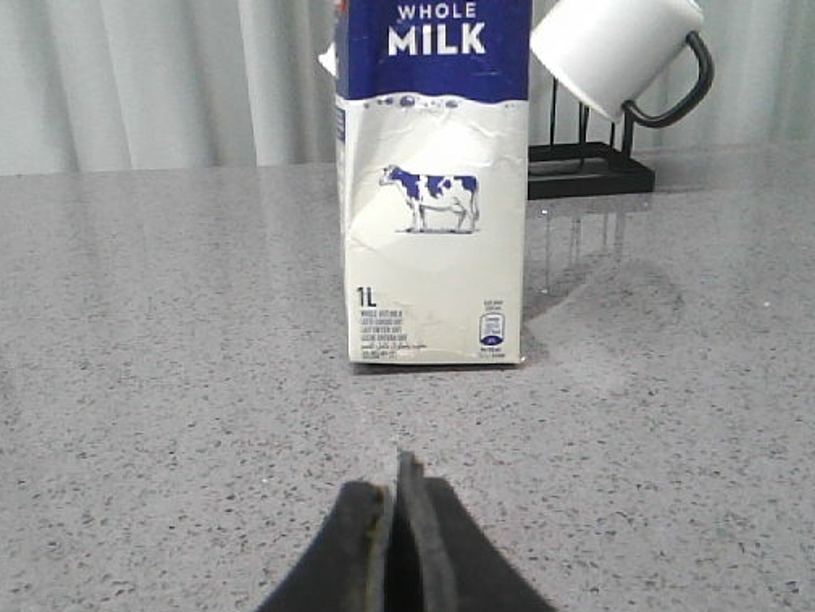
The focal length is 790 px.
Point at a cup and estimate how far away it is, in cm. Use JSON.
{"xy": [606, 49], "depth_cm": 52.3}
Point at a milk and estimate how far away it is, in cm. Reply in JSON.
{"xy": [433, 73], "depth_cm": 29.2}
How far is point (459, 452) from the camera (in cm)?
28.2
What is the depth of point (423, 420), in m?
0.304
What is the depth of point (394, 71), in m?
0.293
